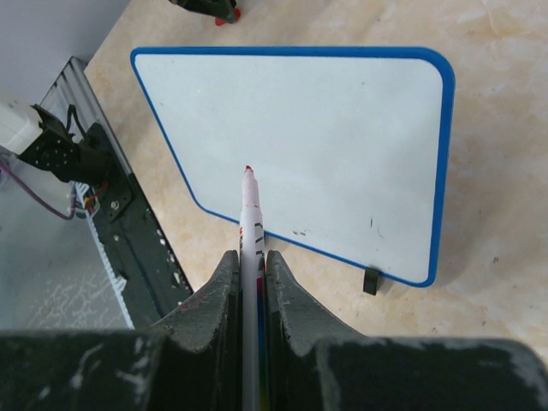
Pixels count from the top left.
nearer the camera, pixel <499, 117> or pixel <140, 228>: pixel <499, 117>
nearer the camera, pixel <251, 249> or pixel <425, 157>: pixel <251, 249>
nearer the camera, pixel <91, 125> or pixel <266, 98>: pixel <266, 98>
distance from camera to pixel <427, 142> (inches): 9
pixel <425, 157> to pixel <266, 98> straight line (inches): 5
